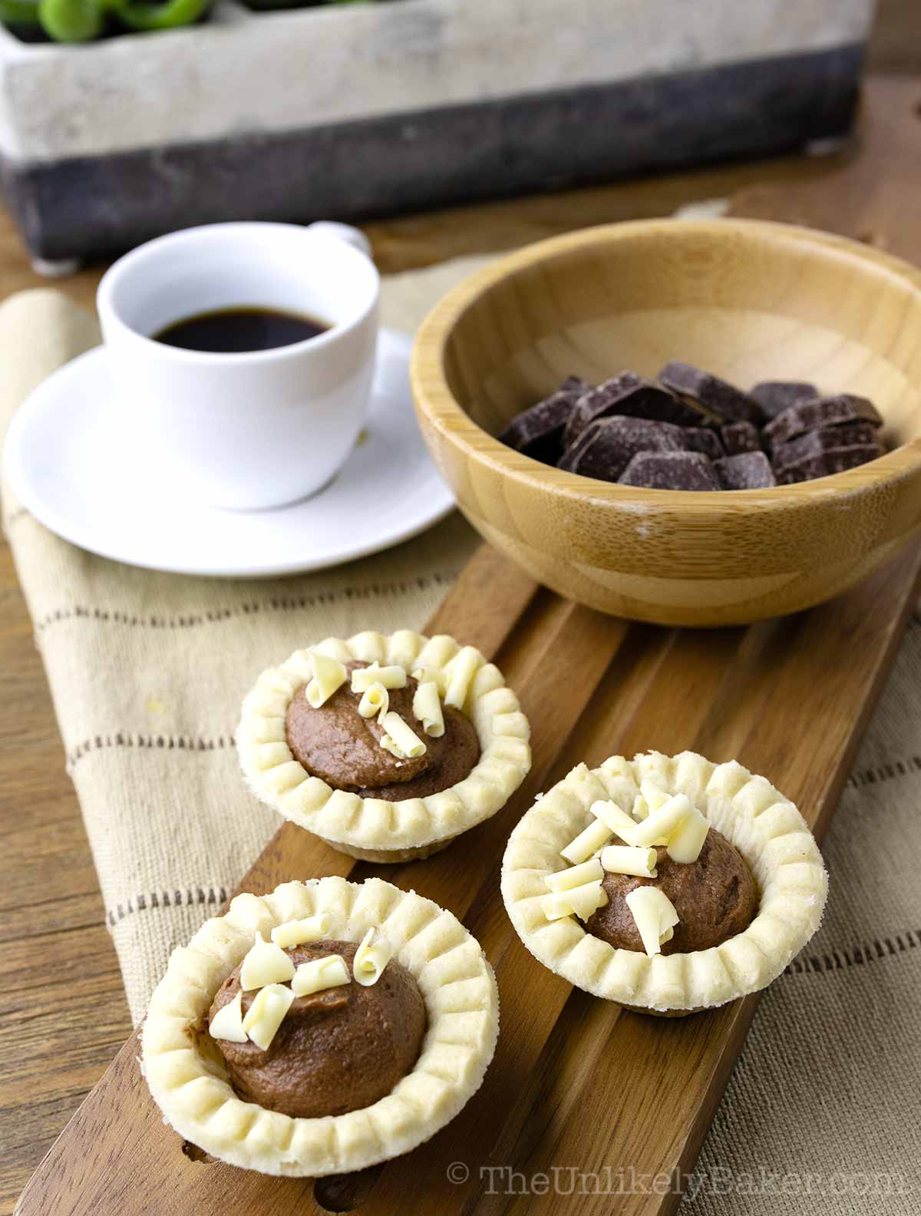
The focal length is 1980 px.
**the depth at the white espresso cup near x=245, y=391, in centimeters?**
47.9 cm

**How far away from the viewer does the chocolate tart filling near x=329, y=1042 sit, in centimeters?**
35.3 cm

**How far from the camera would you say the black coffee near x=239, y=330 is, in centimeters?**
52.8 cm

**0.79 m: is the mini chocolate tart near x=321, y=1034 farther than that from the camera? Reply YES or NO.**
NO

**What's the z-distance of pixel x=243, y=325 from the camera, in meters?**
0.529 m

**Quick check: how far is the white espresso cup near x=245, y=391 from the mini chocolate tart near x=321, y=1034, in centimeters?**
18.2 cm

